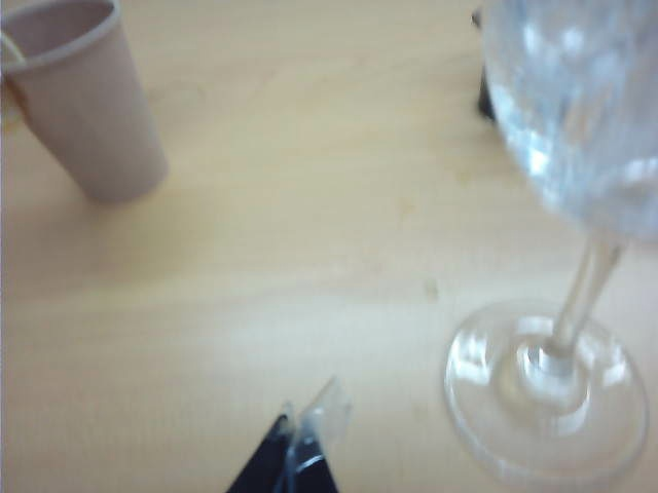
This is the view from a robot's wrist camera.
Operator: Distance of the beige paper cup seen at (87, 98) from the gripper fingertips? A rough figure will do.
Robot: around 8 inches
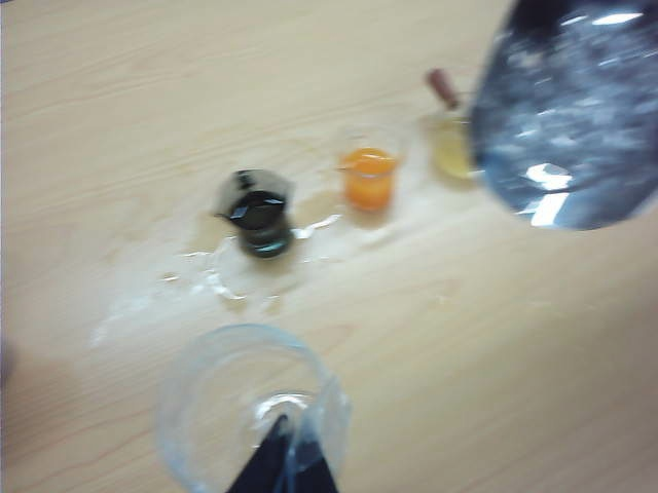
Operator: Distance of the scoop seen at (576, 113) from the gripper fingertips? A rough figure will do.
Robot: around 8 inches
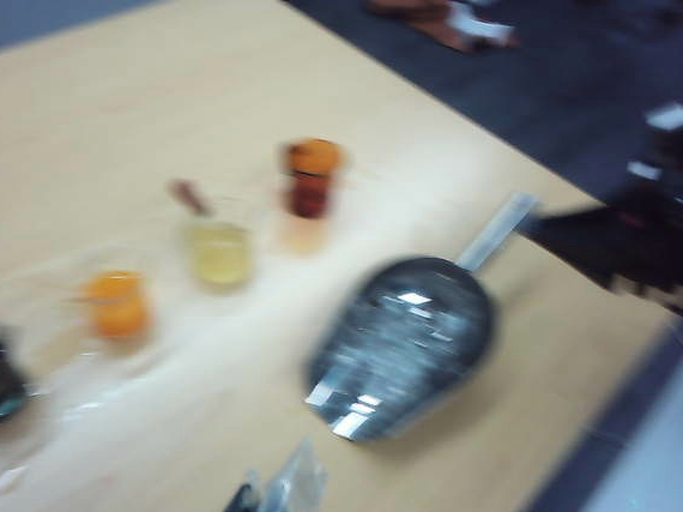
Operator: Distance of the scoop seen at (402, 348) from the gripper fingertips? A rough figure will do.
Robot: around 14 inches
